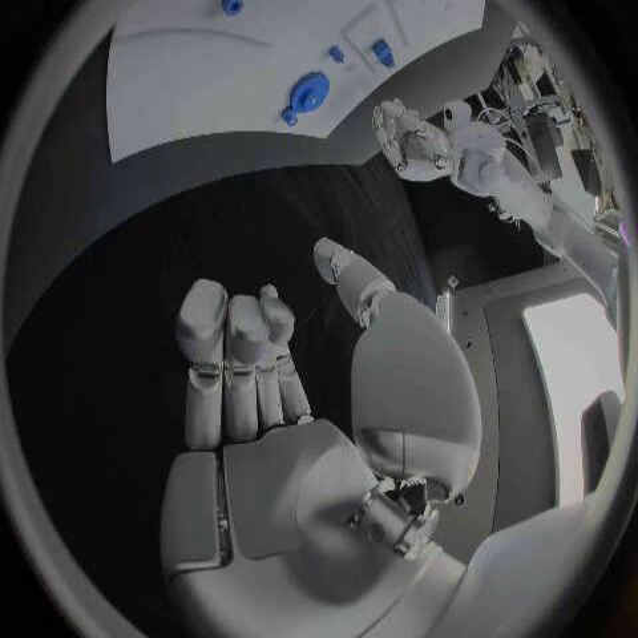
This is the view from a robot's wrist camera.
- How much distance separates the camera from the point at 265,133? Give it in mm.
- Approximately 222 mm.
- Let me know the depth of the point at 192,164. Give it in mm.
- The point at 192,164 sits about 179 mm away.
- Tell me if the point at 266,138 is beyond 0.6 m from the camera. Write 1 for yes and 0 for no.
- 0
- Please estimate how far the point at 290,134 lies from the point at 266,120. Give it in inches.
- It comes to 3.2 in.
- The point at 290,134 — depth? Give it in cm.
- Somewhere near 26.1 cm.
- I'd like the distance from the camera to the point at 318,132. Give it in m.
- Roughly 0.295 m.
